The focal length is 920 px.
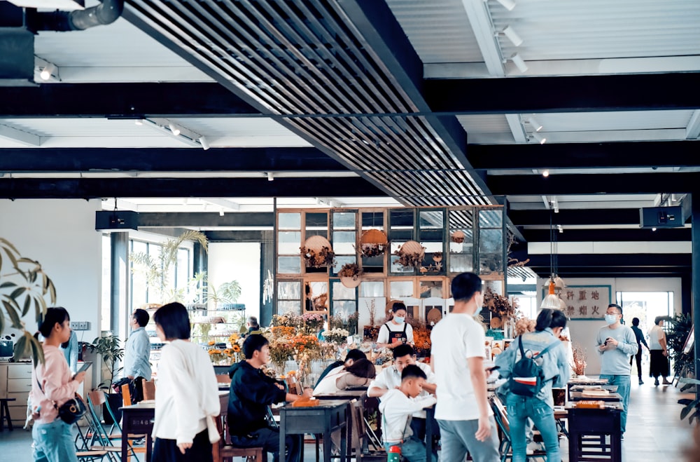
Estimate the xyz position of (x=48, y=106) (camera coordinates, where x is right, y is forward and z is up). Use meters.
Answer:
(-2.56, 7.80, 1.06)

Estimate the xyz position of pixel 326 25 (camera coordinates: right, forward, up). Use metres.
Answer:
(-0.13, 5.21, 1.16)

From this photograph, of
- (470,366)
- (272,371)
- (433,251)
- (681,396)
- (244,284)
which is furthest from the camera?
(244,284)

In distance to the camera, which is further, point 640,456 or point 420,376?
point 640,456

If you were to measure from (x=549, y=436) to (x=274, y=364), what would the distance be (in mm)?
4005

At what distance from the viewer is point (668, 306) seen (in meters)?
28.4

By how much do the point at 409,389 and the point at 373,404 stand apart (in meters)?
1.81

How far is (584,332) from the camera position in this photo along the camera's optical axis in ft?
88.8

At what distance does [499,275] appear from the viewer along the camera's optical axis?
45.5ft

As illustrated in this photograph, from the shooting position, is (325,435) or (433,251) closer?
(325,435)

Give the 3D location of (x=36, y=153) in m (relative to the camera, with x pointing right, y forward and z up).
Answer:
(-3.84, 11.27, 0.95)

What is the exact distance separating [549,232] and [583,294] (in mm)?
6463

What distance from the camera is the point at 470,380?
538cm

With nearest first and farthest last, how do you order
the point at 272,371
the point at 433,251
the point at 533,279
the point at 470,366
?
the point at 470,366, the point at 272,371, the point at 433,251, the point at 533,279

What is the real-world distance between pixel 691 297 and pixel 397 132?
2240 centimetres

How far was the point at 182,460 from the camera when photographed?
5316 millimetres

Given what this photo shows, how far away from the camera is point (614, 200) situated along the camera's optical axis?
17047 mm

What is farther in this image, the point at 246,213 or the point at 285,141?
the point at 246,213

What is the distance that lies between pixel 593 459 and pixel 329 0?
5.61 metres

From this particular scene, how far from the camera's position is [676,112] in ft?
30.3

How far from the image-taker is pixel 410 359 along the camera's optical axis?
7961 millimetres

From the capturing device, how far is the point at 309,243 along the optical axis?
1449 cm

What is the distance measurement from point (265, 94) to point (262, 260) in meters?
18.8
